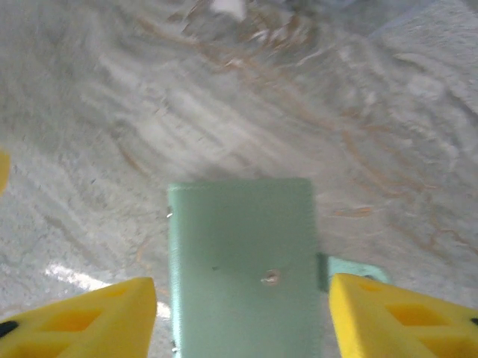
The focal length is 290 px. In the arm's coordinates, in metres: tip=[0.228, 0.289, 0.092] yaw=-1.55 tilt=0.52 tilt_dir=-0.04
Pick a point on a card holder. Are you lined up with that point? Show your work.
Card holder: at (239, 224)
Going straight down, the gripper lands at: (238, 256)
Offset right in the image ~ 0.000 m
Offset up in the image ~ 0.017 m
Image right, in the arm's axes = (cos(yaw), sin(yaw)) = (cos(-1.55), sin(-1.55)) = (0.021, -1.000)
Image up, in the arm's axes = (-sin(yaw), cos(yaw)) = (1.000, 0.021)
Move = offset right * image right + offset up * image up = 0.000 * (0.021, -1.000) + 0.017 * (1.000, 0.021) = (0.017, 0.000) m
Goal = tip + move = (0.228, 0.289) + (0.017, 0.000) = (0.245, 0.289) m
Distance to move = sqrt(0.017**2 + 0.000**2) = 0.017 m
Lined up (within 0.02 m)? 0.017 < 0.02, so yes
